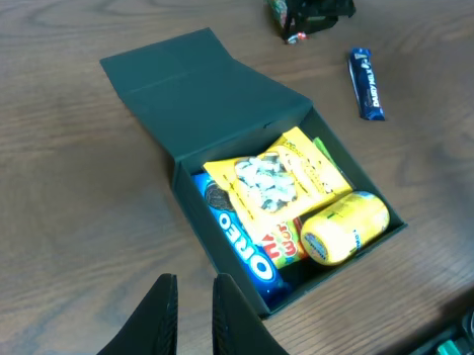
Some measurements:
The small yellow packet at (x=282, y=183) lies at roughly 40.2 centimeters from the camera.
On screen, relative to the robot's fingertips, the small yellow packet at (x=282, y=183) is higher.
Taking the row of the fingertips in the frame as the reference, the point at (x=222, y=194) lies above it.
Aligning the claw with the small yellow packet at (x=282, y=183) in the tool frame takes 10.9 centimeters right and 11.6 centimeters down.
